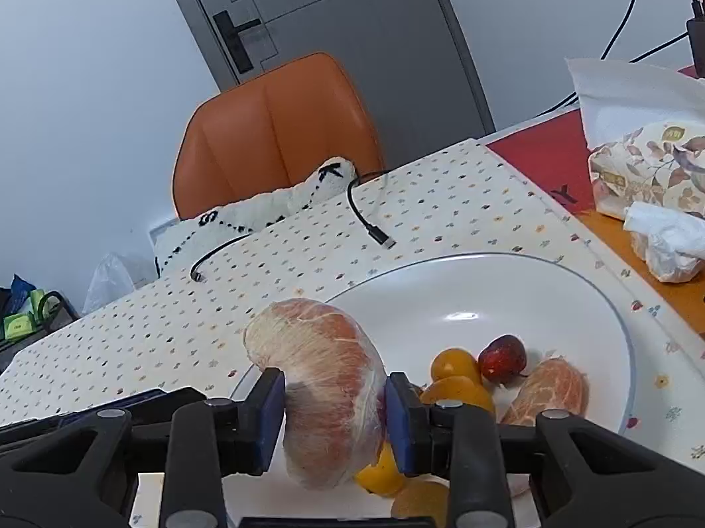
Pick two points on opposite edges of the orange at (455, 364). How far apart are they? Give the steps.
True size ≈ 2.3 cm
Endpoints: (432, 363), (478, 366)
Apparent size = √((478 − 432)² + (366 − 363)²) = 46 px
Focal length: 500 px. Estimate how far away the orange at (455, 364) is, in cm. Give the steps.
Distance from the camera = focal length × true size ÷ apparent size = 500 × 2.3 ÷ 46 = 25.0 cm
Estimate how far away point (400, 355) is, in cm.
28.8
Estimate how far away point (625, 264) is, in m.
0.271
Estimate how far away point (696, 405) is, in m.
0.172
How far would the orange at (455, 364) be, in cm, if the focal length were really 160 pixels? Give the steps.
Distance from the camera = focal length × true size ÷ apparent size = 160 × 2.3 ÷ 46 = 8.0 cm
